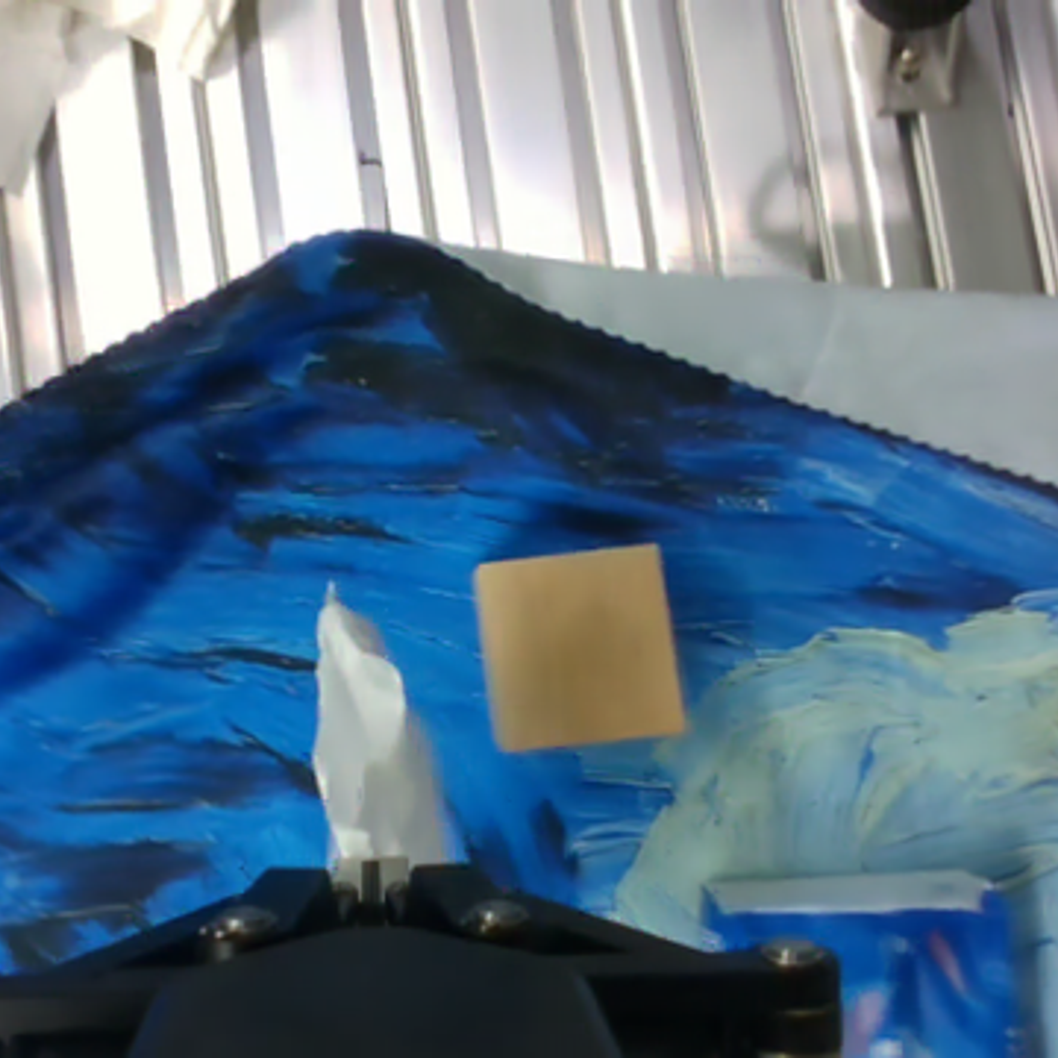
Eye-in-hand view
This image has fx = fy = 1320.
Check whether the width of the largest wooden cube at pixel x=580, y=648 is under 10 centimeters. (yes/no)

Yes.

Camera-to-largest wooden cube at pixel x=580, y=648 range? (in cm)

41.3

